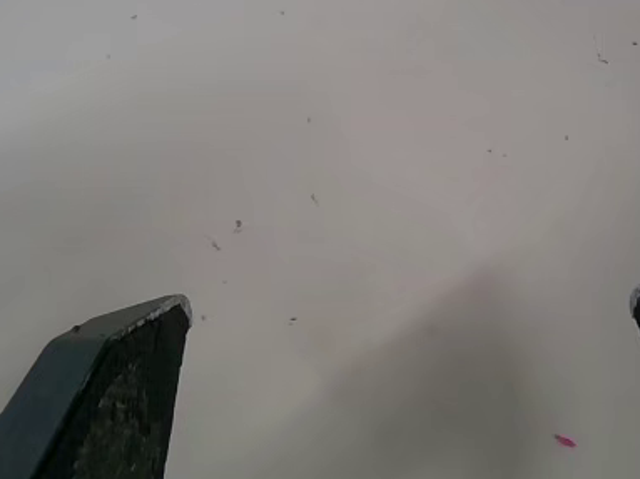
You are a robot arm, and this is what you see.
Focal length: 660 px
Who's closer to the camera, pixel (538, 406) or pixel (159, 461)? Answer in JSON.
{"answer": "pixel (159, 461)"}
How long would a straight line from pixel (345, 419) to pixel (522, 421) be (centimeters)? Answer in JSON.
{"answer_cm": 3.3}
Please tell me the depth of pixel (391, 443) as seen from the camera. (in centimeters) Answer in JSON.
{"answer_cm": 12.2}
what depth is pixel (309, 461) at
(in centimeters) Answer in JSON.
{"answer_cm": 12.0}
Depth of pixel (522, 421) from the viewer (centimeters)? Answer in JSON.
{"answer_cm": 12.3}
